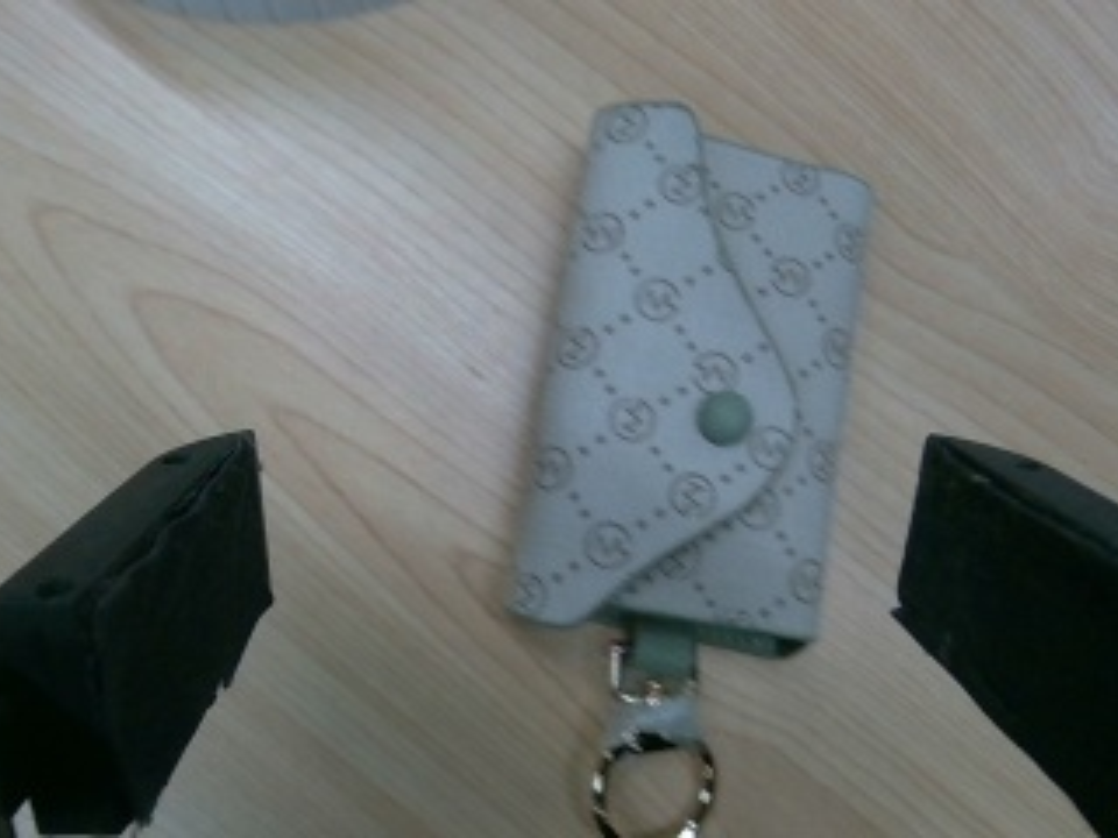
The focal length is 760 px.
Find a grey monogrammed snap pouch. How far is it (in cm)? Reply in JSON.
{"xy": [693, 389], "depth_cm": 14.6}
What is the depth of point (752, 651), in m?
0.16
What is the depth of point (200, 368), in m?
0.16
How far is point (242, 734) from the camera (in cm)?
15.5
